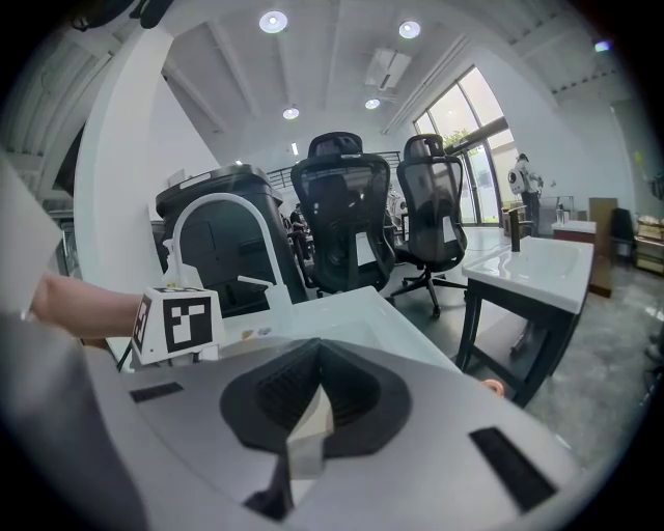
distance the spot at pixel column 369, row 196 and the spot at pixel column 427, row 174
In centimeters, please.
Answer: 43.3 centimeters
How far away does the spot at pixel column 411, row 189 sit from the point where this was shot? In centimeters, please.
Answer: 79.1 centimeters
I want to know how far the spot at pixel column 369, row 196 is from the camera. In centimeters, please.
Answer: 71.7 centimeters
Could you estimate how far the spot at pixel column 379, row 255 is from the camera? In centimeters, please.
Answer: 78.8 centimeters
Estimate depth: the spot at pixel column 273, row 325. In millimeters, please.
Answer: 406 millimeters
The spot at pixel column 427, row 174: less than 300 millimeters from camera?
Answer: no
